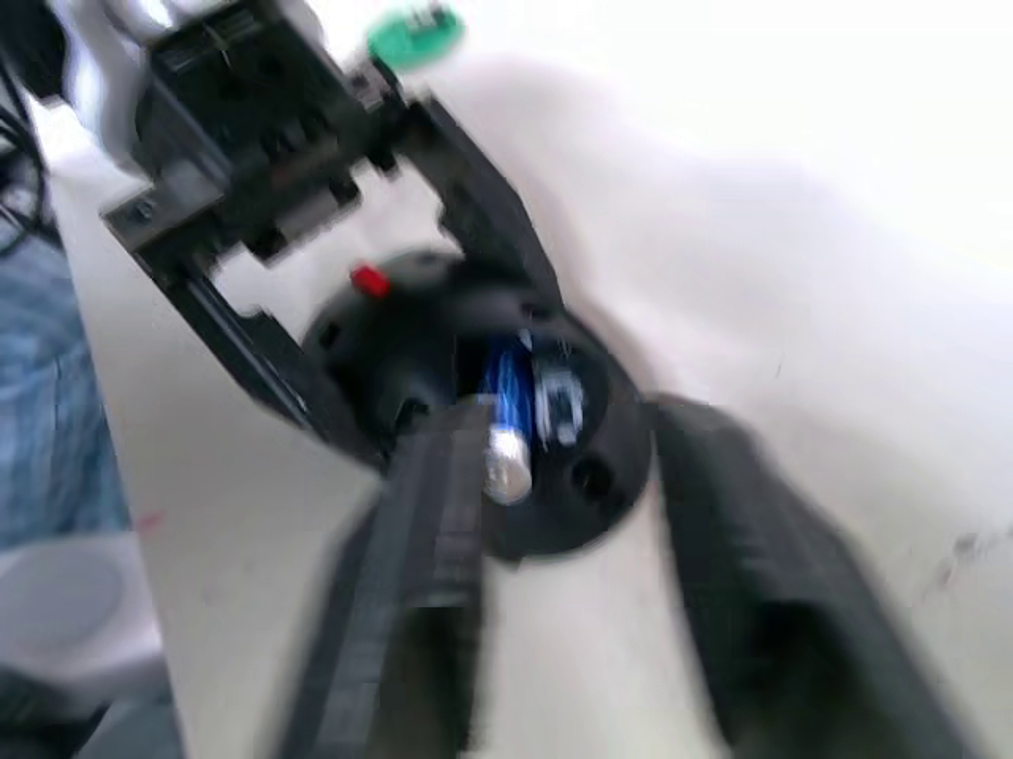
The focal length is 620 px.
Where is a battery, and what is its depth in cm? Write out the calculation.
Pixel: (508, 383)
Edge pixels: (506, 337), (506, 503)
Apparent span = 503 - 337 = 166 px
Actual span ~ 3.9 cm
Distance = focal length * actual span / apparent span = 620 * 3.9 / 166 = 14.6 cm
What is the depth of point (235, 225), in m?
0.15
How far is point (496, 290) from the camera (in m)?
0.16
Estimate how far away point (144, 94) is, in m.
0.14
